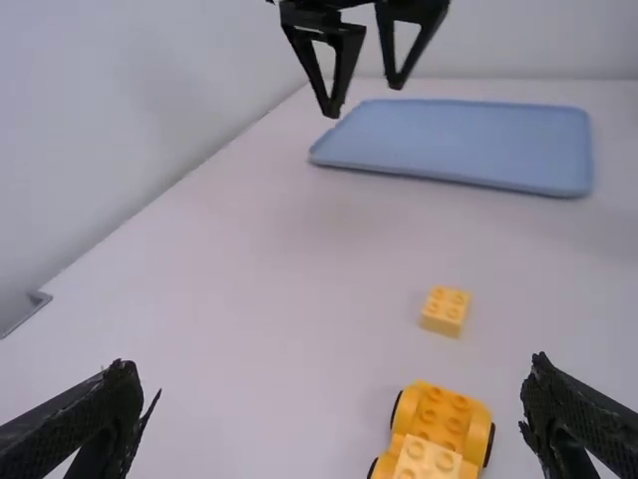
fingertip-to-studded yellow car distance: 18cm.
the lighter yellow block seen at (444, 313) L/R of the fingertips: Right.
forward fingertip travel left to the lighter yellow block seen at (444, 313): 19cm.
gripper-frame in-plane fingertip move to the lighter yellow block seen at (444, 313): Right: 9cm; down: 12cm.
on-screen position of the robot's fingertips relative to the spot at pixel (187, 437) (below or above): Above.
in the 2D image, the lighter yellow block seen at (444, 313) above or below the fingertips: Above.
